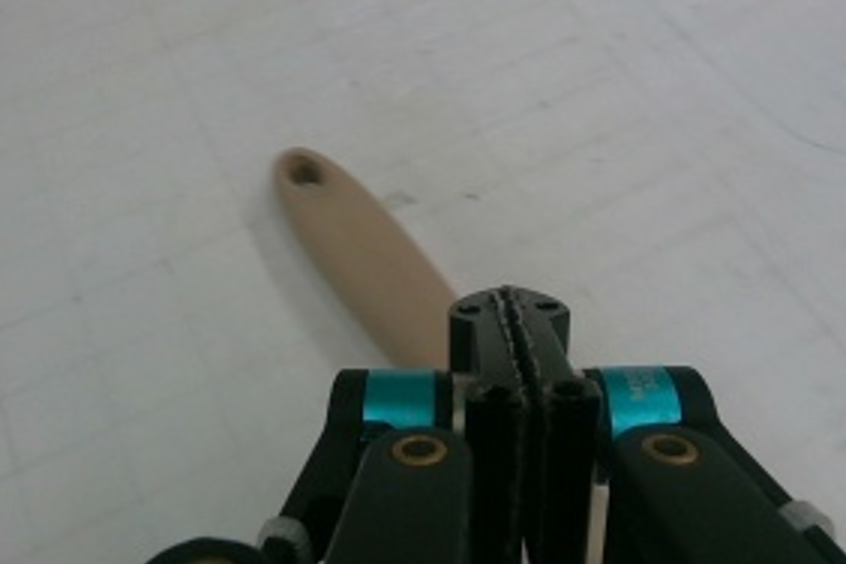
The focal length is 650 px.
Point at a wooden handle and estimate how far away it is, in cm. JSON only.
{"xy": [394, 289], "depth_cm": 16.9}
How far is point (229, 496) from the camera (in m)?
0.148
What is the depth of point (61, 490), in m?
0.150
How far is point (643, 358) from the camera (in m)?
0.162
